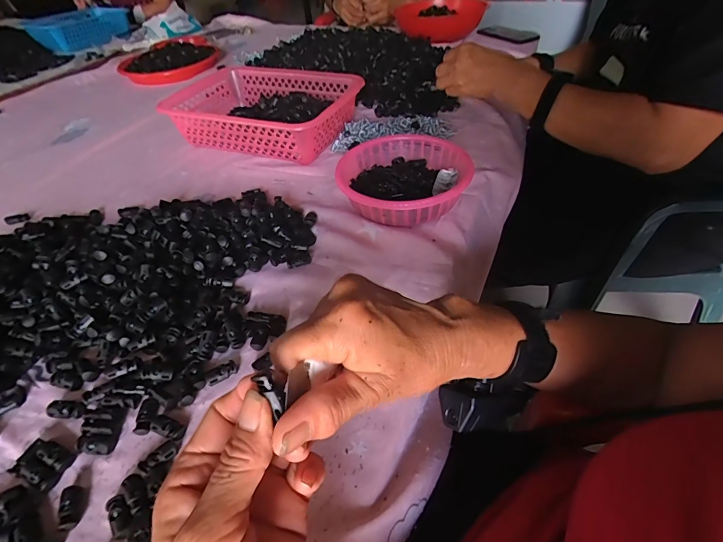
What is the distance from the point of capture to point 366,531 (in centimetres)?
25.4

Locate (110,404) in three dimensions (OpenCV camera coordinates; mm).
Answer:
(-209, 111, 323)

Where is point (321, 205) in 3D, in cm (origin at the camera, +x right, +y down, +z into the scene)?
(-5.4, -8.7, 51.5)

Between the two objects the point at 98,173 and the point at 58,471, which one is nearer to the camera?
the point at 58,471

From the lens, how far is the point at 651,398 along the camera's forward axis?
282 mm

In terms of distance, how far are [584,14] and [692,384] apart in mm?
2136

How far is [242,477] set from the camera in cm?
16.5

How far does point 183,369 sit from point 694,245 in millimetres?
687

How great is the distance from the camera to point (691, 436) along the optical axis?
0.199 m

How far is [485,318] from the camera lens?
25.7 cm

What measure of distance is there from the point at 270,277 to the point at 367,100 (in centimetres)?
48.9

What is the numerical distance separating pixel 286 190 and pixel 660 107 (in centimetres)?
46.9

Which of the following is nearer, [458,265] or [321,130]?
[458,265]

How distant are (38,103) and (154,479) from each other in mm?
945

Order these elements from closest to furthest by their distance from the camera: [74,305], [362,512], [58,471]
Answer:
[362,512], [58,471], [74,305]

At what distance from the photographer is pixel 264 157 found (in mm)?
614

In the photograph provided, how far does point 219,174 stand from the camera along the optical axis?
0.592 meters

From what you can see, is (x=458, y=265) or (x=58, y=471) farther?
(x=458, y=265)

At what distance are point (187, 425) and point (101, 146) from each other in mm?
591

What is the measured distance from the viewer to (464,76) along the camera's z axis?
59.2 centimetres

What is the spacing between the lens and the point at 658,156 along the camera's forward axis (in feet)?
1.570

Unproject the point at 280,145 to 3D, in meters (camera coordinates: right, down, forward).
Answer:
(-0.123, -0.188, 0.583)

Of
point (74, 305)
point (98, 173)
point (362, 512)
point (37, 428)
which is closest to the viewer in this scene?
point (362, 512)
